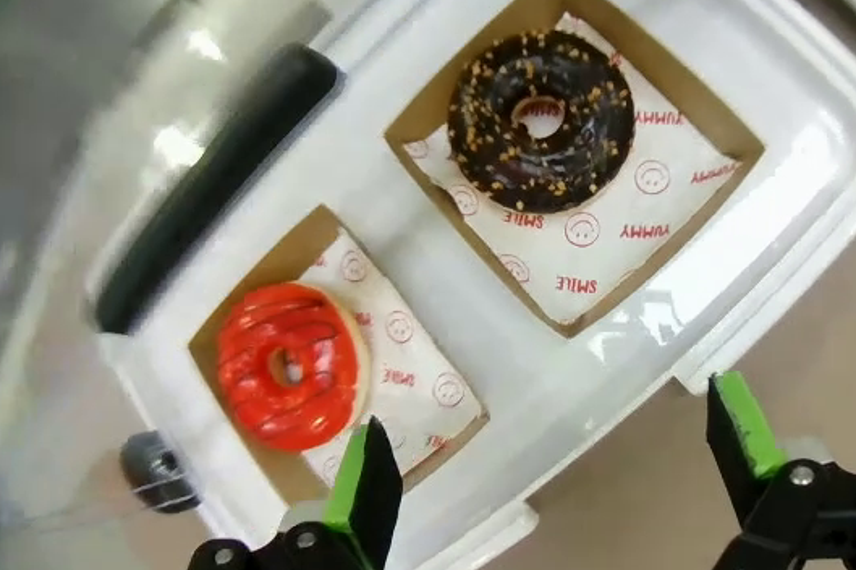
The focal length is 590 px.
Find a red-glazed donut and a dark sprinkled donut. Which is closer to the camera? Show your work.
Red-glazed donut: at (293, 368), depth ≈ 31.3 cm
Dark sprinkled donut: at (552, 174), depth ≈ 26.8 cm
Depths: 26.8 < 31.3
Answer: dark sprinkled donut
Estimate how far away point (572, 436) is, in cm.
27.9
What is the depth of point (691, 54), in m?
0.282
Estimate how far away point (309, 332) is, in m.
0.296
